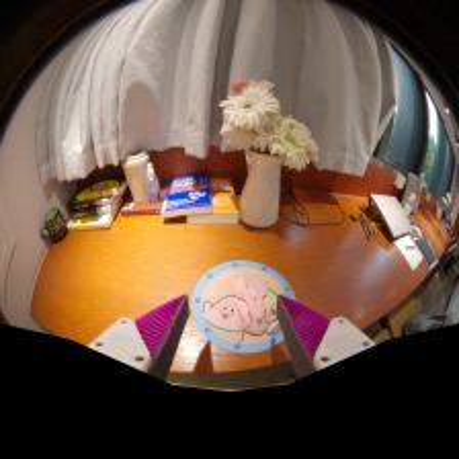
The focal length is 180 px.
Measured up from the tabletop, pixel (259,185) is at 12.4 cm.
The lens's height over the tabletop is 34.5 cm.
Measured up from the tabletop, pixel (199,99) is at 33.6 cm.
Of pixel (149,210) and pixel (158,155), pixel (149,210) is lower.
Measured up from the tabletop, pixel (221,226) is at 0.0 cm.
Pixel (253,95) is 35.2 cm above the tabletop.
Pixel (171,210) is 4.8 cm above the tabletop.
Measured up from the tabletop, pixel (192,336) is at 0.0 cm.
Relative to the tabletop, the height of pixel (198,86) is 37.0 cm.
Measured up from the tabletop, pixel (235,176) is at 4.7 cm.
